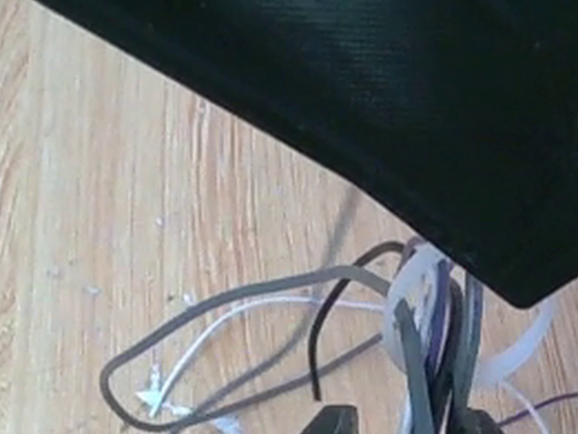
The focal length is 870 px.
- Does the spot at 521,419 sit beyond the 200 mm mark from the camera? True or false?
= true
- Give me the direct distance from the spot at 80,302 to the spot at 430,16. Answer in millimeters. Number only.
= 266
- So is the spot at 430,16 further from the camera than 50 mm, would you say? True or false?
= true
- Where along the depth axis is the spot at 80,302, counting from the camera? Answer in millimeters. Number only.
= 332
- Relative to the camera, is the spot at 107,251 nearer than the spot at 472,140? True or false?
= false
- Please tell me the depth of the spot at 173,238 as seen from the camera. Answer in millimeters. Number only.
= 349
